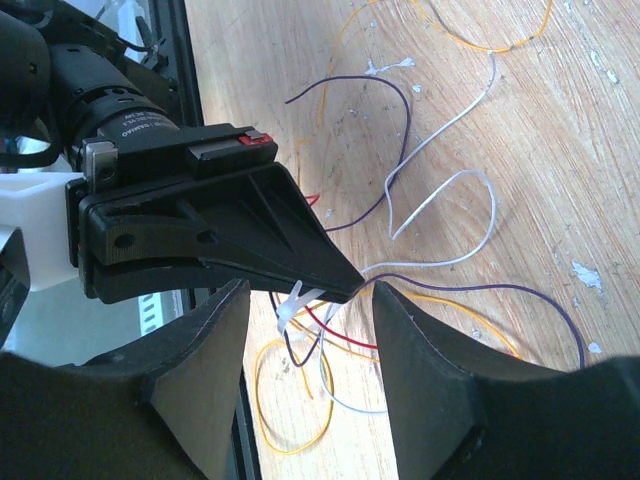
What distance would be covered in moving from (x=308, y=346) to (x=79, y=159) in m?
0.186

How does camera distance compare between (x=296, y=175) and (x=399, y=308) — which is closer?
(x=399, y=308)

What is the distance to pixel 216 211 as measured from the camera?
0.185m

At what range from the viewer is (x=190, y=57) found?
17.78 inches

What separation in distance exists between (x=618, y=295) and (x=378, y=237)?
5.35 inches

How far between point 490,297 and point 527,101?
0.383 feet

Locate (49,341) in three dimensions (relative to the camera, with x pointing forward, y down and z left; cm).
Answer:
(52.9, 13.5, 37.2)

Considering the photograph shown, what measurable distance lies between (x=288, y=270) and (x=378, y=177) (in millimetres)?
125

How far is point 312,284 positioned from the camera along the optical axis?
188 mm

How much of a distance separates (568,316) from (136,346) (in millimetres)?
201

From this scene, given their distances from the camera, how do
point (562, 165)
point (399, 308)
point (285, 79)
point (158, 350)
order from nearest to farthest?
point (158, 350) < point (399, 308) < point (562, 165) < point (285, 79)

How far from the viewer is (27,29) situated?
6.93 inches

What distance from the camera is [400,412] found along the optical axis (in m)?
0.102

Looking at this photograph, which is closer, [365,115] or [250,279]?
[250,279]

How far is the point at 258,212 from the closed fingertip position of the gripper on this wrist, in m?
0.063

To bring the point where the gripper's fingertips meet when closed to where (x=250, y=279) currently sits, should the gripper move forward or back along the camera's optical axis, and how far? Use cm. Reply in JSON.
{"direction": "forward", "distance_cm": 3.9}

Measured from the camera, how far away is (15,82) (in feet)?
0.565

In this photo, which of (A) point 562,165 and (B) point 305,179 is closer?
(A) point 562,165

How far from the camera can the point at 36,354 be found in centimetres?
54.8

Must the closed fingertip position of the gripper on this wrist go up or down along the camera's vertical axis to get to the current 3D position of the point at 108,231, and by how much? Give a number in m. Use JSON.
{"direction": "up", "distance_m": 0.022}

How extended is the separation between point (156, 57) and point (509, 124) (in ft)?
1.339

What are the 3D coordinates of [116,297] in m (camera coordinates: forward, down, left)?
(0.175, 0.025, 0.092)

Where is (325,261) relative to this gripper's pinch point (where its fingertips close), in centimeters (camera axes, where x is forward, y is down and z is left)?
(4.7, -0.8, -0.7)

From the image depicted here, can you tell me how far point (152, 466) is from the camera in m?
0.072

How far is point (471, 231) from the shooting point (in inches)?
9.19

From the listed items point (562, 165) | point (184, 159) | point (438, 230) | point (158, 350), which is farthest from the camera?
point (438, 230)

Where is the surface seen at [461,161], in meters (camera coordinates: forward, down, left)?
(0.245, -0.051, -0.087)
